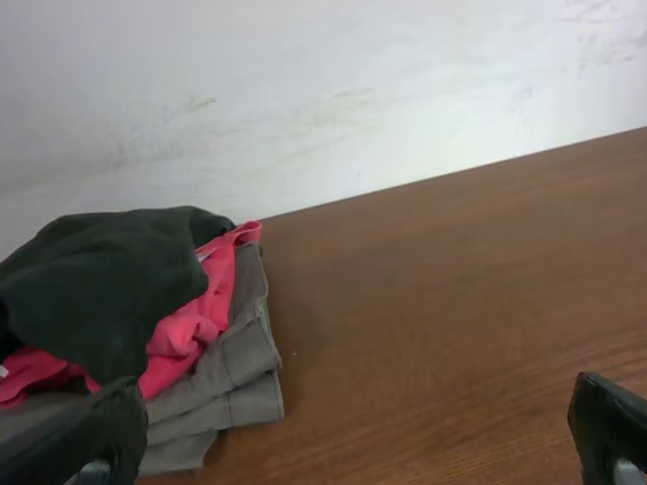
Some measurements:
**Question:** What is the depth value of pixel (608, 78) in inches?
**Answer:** It's about 24 in away.

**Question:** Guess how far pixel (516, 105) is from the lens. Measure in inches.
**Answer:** Its depth is about 24 in.

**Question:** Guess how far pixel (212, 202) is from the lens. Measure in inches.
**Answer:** That's 24 in.

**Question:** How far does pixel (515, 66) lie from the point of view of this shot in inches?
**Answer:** It's 23 in away.

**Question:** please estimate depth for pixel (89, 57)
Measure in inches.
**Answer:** Close to 20 in.

